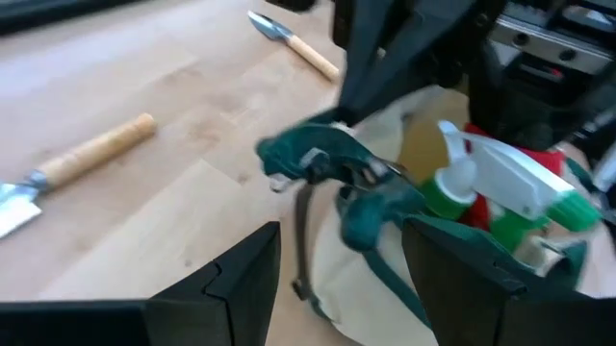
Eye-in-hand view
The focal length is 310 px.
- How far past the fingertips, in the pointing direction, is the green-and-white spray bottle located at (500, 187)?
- Something like 1.8 inches.
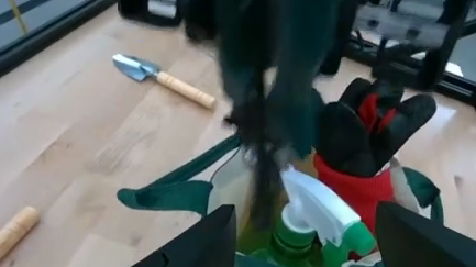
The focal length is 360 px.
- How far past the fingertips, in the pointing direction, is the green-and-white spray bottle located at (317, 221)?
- Something like 4.1 inches.
